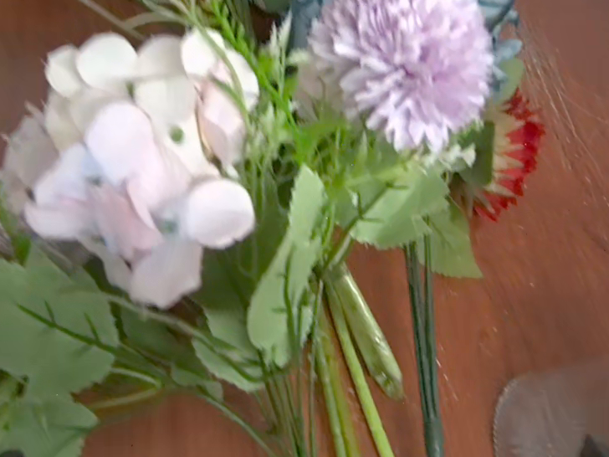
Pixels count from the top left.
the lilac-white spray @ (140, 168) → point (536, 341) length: 314 millimeters.
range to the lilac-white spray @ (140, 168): 157 millimeters.
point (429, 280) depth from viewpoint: 305 millimeters.
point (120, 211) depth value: 155 millimeters.
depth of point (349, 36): 179 millimeters.
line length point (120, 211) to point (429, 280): 192 millimeters.
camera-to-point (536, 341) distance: 385 millimeters.
